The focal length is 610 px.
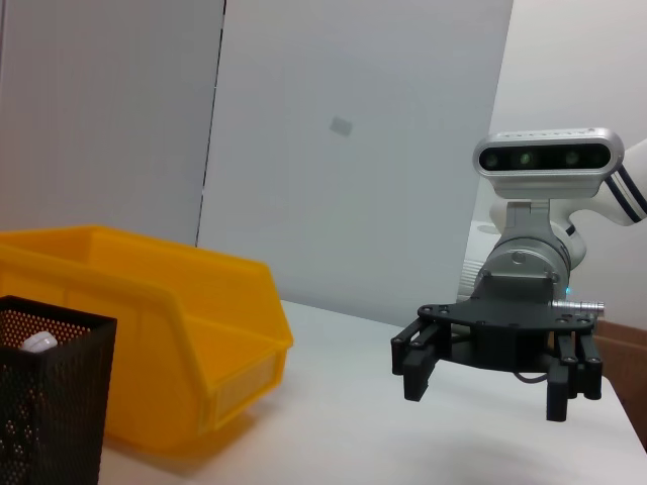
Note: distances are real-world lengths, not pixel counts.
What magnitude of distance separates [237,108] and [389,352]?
0.432 meters

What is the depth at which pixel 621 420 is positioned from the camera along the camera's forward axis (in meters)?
0.634

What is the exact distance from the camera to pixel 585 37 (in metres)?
2.436

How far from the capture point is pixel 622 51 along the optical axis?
2.407m

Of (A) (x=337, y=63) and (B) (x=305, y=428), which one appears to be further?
(A) (x=337, y=63)

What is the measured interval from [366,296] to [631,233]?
6.704ft

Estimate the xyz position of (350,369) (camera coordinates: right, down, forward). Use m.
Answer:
(0.036, 0.133, 0.658)

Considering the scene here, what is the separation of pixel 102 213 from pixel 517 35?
223.8 centimetres

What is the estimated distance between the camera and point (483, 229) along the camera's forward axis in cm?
292.2

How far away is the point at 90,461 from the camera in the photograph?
35.5 centimetres

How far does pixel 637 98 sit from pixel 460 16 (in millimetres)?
1906

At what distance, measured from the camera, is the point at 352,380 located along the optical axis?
24.61 inches

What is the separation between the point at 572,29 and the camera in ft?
8.030

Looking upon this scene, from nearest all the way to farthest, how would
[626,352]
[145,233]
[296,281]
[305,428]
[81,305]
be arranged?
[81,305]
[305,428]
[145,233]
[296,281]
[626,352]

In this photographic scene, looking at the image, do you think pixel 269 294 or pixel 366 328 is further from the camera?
pixel 366 328

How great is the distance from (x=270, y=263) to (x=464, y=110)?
357mm

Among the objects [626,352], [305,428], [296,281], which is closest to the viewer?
[305,428]

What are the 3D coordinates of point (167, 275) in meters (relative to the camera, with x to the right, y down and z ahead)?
(-0.133, 0.027, 0.549)

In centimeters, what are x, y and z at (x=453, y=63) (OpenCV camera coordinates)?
(18.7, -25.0, 85.0)

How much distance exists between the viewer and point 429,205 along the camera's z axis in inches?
34.55

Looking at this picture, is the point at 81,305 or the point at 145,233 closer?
the point at 81,305

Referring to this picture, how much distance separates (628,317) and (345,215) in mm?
2123

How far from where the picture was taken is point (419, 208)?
88.1 cm
